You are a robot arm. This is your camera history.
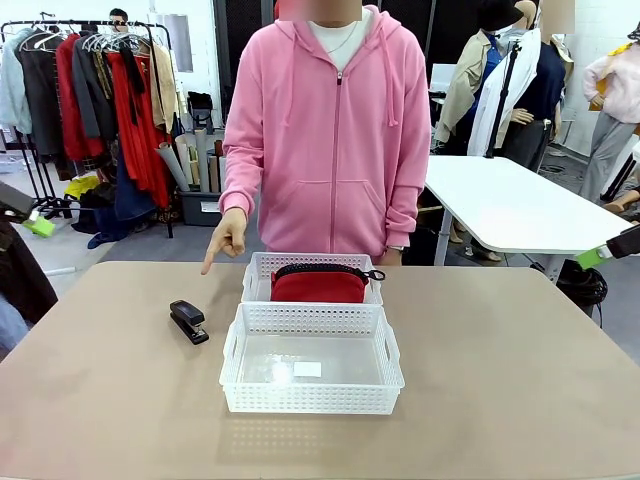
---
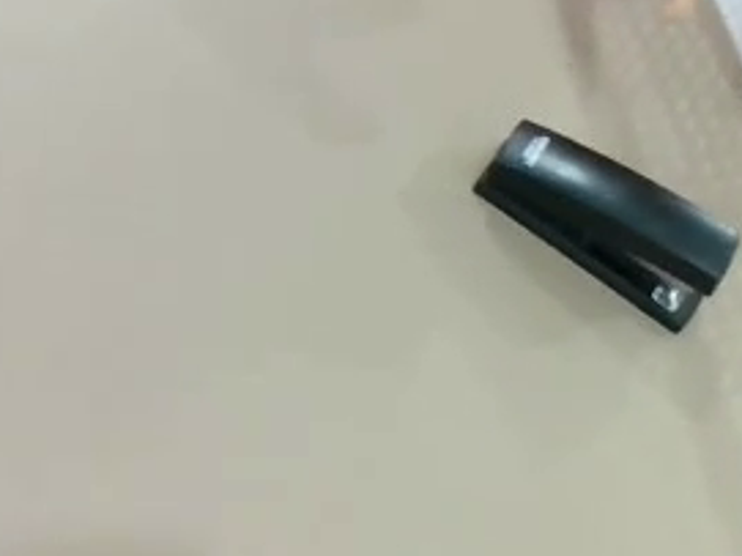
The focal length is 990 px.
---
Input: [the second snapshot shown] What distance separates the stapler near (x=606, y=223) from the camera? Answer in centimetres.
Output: Maybe 42.2 cm.
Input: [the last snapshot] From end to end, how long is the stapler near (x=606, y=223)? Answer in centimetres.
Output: Estimated 11.1 cm.
